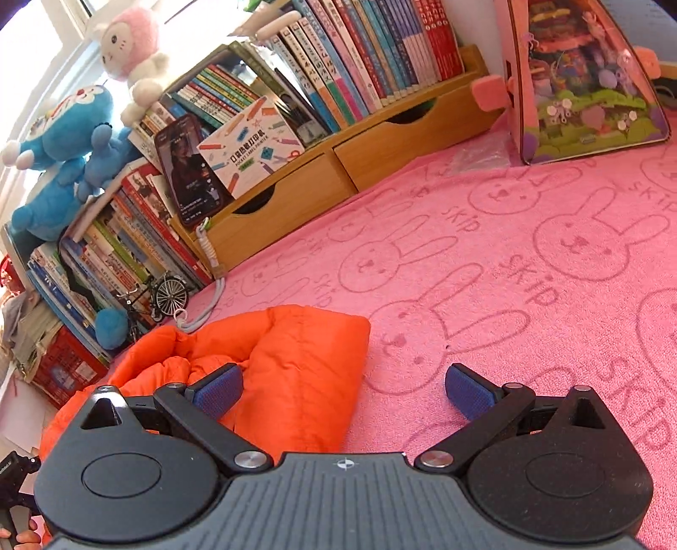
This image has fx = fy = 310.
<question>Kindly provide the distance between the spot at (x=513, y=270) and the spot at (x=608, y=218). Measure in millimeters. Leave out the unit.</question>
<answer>92</answer>
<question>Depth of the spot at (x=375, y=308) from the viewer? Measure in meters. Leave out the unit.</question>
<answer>0.242</answer>
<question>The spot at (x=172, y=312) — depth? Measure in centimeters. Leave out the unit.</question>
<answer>48.5</answer>
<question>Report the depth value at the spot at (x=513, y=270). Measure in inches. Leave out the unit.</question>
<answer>7.6</answer>
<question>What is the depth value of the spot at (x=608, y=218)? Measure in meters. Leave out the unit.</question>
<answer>0.170</answer>
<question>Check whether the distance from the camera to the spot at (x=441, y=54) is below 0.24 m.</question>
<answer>no</answer>
